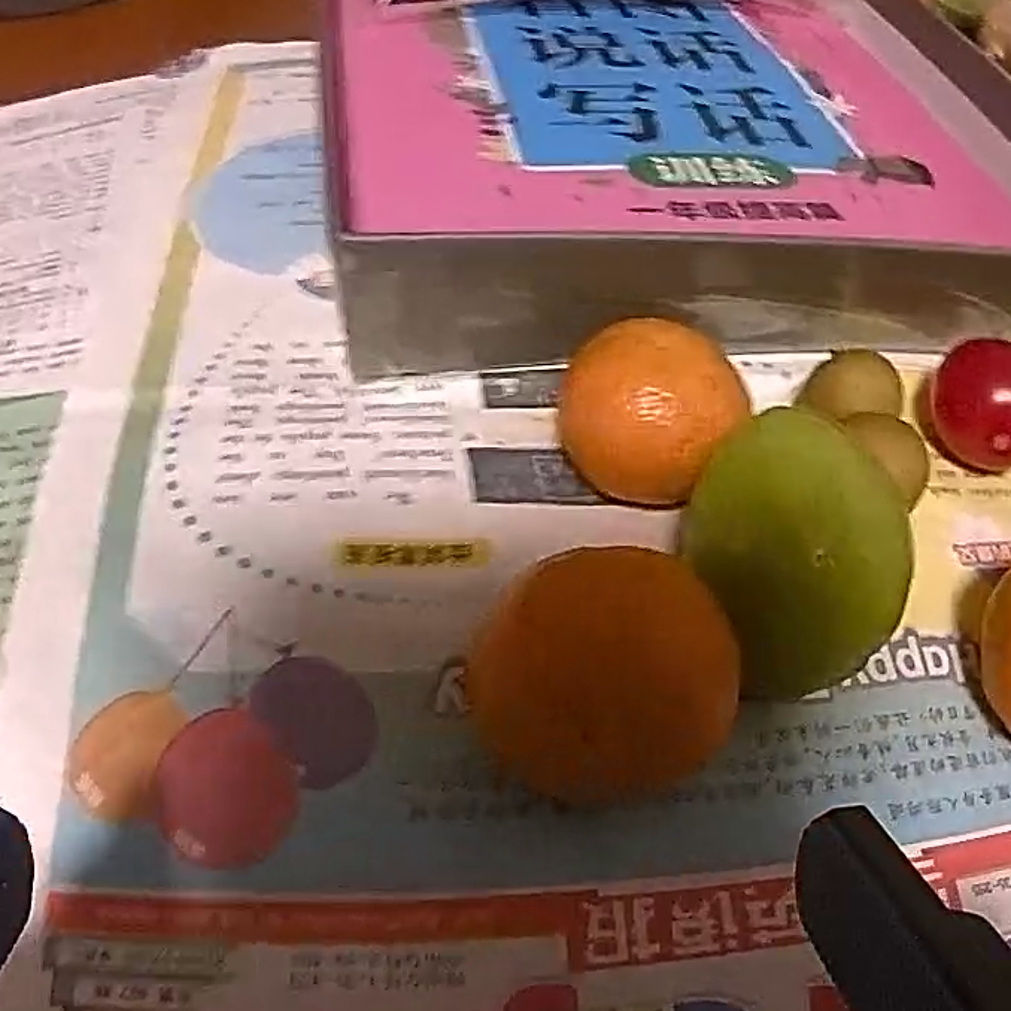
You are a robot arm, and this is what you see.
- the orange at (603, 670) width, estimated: 42 millimetres
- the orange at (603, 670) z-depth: 131 millimetres
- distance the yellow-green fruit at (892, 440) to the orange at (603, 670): 85 millimetres
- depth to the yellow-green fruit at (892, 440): 165 millimetres
